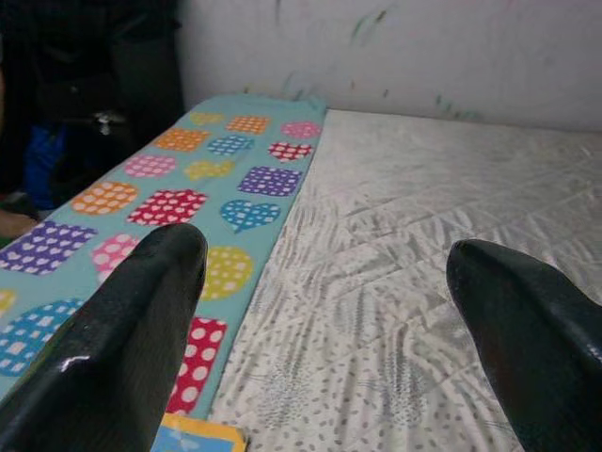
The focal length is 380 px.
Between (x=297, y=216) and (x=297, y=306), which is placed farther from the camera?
(x=297, y=216)

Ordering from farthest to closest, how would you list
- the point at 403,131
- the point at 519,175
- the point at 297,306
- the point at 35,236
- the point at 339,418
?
the point at 403,131 → the point at 519,175 → the point at 35,236 → the point at 297,306 → the point at 339,418

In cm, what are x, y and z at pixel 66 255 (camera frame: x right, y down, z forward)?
(-41.6, 5.0, 67.9)

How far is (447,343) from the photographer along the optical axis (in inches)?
21.13

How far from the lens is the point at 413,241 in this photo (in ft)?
2.41

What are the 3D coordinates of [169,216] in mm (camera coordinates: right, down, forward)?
(-269, -23, 784)

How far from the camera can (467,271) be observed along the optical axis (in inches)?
3.63

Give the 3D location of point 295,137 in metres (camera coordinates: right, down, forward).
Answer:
(-0.018, -0.266, 1.129)

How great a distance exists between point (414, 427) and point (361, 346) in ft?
0.40

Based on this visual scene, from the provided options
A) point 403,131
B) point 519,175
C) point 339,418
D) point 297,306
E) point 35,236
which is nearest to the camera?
point 339,418

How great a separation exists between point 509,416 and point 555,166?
1164 millimetres

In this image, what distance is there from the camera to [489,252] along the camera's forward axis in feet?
0.28

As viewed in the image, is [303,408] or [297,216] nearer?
[303,408]

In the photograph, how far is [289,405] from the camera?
1.513 feet

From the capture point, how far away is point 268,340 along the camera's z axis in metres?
0.54

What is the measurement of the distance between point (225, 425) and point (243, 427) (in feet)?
0.07

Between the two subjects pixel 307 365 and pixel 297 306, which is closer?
pixel 307 365

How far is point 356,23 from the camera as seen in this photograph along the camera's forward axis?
48.86 inches

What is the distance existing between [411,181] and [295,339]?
21.65 inches

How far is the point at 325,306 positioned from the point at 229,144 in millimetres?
635

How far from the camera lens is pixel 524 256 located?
0.273 feet

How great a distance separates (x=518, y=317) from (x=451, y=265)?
1.20 inches

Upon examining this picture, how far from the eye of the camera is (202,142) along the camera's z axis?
1070mm
